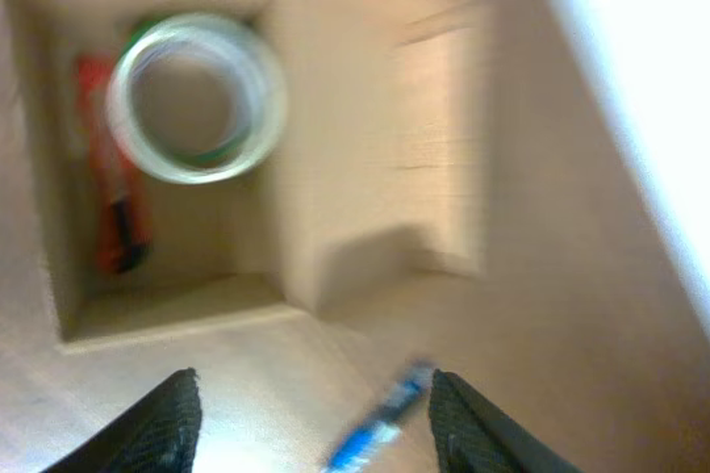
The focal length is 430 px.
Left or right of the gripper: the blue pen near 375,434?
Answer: The answer is right.
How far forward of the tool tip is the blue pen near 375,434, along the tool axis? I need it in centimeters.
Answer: Around 21.8 centimeters forward.
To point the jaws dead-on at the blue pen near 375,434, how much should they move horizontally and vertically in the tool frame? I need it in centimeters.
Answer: It's 5.4 centimeters right and 26.9 centimeters down.
